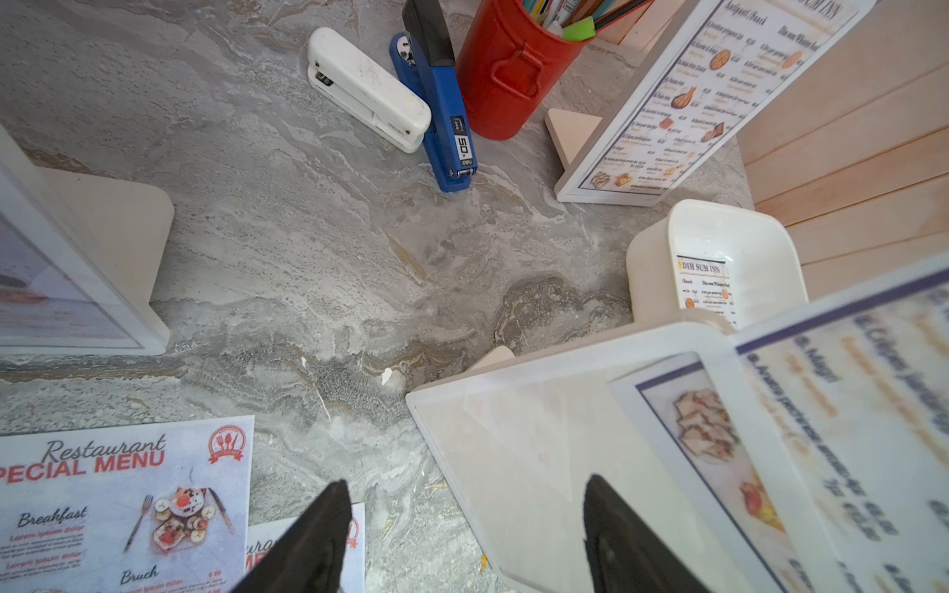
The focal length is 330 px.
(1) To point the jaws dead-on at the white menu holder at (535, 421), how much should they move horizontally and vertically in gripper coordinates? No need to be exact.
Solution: Right: 0.03m / down: 0.04m
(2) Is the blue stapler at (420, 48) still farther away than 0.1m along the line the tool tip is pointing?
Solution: Yep
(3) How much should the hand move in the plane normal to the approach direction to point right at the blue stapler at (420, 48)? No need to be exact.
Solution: Left: 0.04m / up: 0.14m
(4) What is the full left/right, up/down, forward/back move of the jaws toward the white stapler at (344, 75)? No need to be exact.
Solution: Left: 0.09m / up: 0.12m / forward: 0.24m
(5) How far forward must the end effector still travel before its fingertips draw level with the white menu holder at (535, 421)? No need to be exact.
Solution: 0.06m
